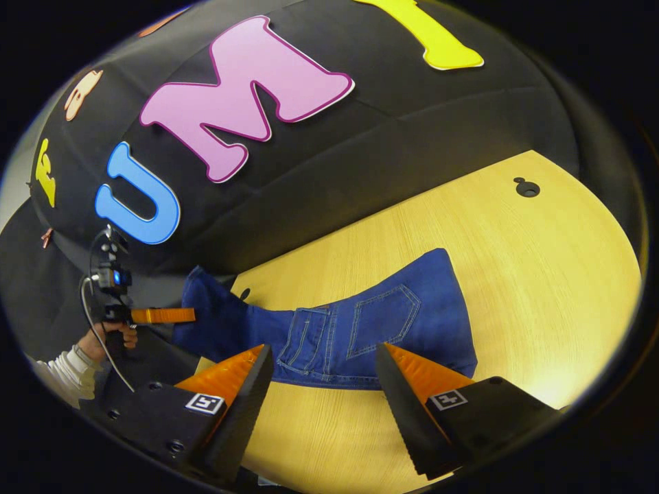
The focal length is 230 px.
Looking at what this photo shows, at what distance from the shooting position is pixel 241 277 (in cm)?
74.5

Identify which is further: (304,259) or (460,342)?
(304,259)

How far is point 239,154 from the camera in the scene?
1.249 ft

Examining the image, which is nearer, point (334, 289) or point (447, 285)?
point (447, 285)

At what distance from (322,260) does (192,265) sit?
44.5 centimetres

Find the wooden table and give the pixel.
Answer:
(527, 274)

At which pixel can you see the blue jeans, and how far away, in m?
(369, 322), 0.298 m

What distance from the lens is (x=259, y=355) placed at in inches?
4.86

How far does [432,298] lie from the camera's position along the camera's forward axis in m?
0.252

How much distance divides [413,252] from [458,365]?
25.2cm

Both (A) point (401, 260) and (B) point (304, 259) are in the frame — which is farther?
(B) point (304, 259)

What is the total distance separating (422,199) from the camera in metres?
0.466

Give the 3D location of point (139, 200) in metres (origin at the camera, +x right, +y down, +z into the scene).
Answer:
(-0.508, -0.150, 0.411)

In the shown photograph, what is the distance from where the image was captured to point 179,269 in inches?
24.34

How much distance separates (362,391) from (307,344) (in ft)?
0.409

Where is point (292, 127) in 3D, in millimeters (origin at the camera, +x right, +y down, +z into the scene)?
(-65, -252, 348)

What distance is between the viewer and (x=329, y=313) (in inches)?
14.05

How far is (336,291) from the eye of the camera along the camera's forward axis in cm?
44.6

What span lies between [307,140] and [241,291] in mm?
563
